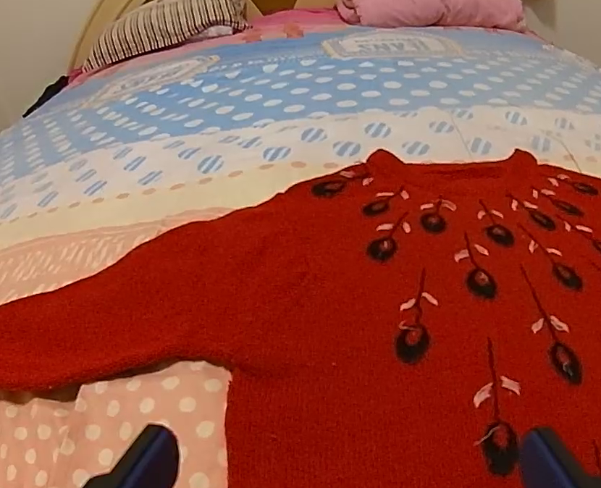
Query: What's the depth of the spot at pixel (164, 373) in this frame?
1: 244 mm
2: 126 mm
Result: 1
Query: From this vantage point, how far off is the striped pillow @ (170, 23)?
1: 5160 mm
2: 1392 mm
3: 2680 mm
Result: 2
Query: Tell me the distance from the viewpoint to the red knitted sweater @ (358, 334).
1: 90 mm
2: 149 mm
3: 245 mm
4: 405 mm
Result: 3
Query: Measure the straight-line distance from the striped pillow @ (170, 23) to the red knitted sweater @ (358, 334).
1: 1505 mm
2: 3023 mm
Result: 1
